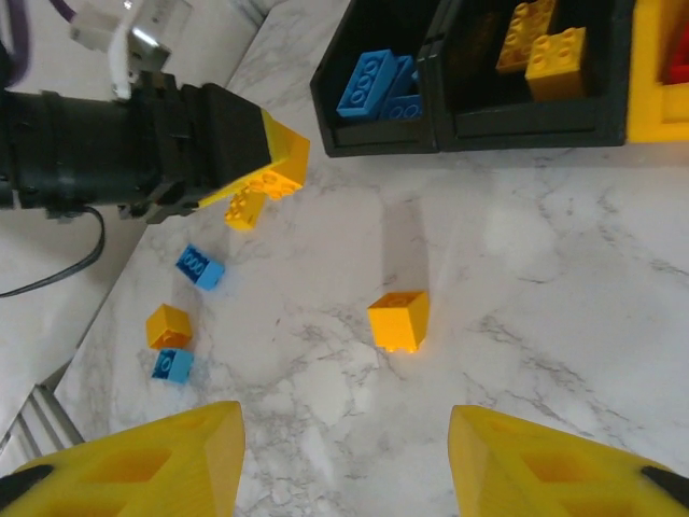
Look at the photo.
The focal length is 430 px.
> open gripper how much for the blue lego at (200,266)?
0.031 m.
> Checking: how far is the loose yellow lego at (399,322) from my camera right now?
0.277 m.
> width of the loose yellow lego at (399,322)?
0.039 m.
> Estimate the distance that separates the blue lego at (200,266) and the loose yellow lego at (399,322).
0.265 m.
